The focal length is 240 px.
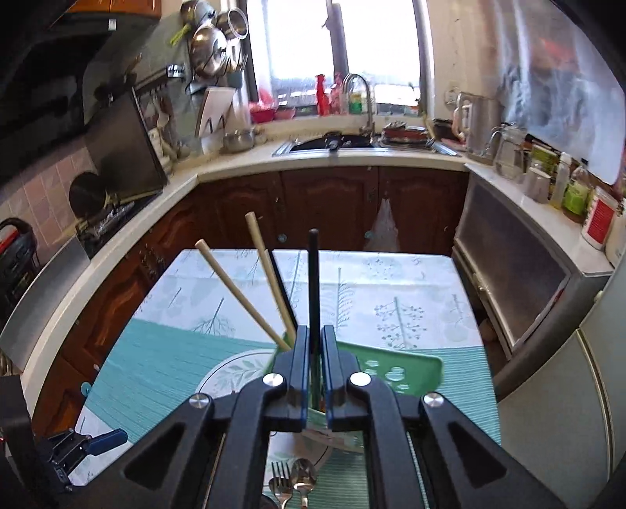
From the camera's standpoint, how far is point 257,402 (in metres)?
0.069

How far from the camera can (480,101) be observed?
1.926 ft

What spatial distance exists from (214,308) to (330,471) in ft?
1.103

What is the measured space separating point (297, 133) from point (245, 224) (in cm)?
64.0

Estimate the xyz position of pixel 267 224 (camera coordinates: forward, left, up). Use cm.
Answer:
(98.5, 19.7, 19.1)

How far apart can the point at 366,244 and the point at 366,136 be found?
0.547m

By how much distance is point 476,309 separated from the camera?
2.639 feet

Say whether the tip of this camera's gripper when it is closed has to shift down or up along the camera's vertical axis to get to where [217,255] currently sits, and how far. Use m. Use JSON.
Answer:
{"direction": "up", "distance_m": 0.070}

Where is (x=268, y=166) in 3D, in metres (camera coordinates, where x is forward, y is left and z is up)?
(0.824, 0.171, 0.382)

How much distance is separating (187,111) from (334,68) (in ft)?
2.863

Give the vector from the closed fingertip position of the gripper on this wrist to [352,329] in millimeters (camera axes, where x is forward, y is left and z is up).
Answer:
(235, -59, -58)

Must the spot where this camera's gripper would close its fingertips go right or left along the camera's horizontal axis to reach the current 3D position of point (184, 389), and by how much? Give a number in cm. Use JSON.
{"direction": "left", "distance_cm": 19.7}

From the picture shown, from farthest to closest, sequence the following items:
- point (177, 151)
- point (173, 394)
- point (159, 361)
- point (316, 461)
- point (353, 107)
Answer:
point (353, 107)
point (177, 151)
point (159, 361)
point (173, 394)
point (316, 461)

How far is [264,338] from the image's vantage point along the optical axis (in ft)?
1.191

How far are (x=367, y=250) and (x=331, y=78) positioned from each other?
1.052 meters

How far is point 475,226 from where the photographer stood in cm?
72.5

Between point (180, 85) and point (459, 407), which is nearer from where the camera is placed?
point (459, 407)

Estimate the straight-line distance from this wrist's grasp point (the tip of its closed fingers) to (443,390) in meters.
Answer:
0.247

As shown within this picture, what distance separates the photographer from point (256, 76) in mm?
1062

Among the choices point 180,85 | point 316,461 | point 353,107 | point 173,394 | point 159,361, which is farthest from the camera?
point 353,107

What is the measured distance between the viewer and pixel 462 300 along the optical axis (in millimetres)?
373

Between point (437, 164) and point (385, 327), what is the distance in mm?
713

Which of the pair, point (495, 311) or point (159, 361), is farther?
point (495, 311)

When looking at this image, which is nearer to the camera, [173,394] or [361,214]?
[173,394]

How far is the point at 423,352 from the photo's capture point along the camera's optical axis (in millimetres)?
309

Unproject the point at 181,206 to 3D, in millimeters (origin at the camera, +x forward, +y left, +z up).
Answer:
(772, 492, 233)

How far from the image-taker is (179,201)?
0.752 meters
